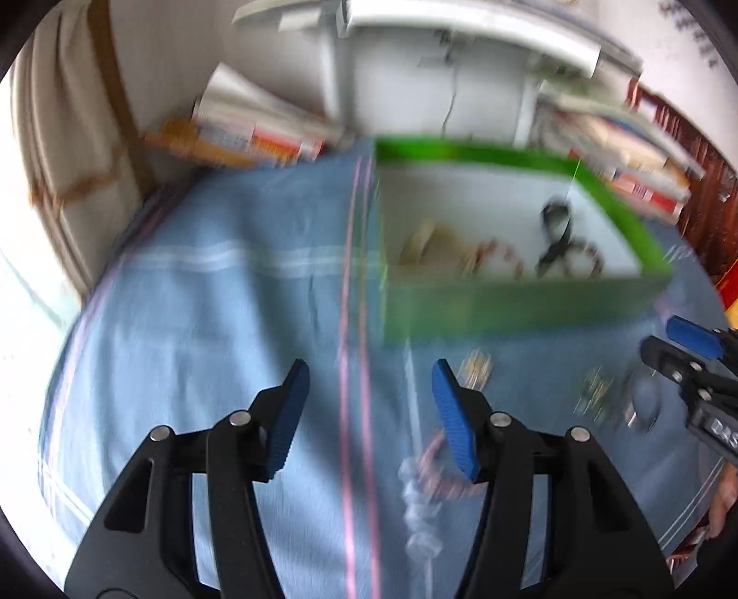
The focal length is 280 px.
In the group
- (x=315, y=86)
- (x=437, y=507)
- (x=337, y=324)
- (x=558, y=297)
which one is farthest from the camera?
(x=315, y=86)

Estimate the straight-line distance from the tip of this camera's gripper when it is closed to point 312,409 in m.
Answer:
0.071

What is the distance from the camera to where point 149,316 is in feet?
0.738

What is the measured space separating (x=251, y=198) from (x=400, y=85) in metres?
0.340

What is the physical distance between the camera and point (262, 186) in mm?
352

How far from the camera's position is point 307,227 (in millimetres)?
290

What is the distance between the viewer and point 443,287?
0.148 metres

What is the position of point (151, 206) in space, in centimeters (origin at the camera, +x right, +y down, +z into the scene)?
(-33.7, -13.4, 33.1)

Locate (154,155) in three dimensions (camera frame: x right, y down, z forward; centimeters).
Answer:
(-34.9, -22.3, 32.4)

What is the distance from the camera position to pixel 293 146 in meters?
0.367

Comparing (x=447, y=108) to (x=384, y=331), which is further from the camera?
(x=447, y=108)

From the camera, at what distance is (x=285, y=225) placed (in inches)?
11.66

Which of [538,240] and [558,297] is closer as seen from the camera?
[558,297]

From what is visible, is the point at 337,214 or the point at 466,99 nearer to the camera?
the point at 337,214

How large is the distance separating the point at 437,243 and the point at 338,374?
13.5 cm

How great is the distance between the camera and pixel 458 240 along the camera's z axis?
0.769 ft

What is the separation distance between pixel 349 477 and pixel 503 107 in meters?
0.623

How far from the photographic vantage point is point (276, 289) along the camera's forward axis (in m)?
0.239

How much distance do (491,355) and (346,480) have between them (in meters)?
0.133

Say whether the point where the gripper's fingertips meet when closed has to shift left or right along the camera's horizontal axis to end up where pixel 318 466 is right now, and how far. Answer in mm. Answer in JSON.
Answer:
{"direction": "left", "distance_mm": 31}

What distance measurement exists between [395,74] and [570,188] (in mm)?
354

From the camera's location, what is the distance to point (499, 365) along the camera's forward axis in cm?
18.8

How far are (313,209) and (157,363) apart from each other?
0.232m

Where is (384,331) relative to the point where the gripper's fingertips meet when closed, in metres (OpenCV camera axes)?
(0.011, -0.010, 0.054)

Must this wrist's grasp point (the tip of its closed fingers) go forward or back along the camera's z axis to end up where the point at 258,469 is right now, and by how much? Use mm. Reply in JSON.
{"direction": "back", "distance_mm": 69}

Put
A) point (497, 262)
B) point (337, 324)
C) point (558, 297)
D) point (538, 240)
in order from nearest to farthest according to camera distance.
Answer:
point (558, 297), point (337, 324), point (497, 262), point (538, 240)

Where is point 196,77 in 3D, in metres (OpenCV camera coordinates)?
(-0.336, -0.422, 0.356)
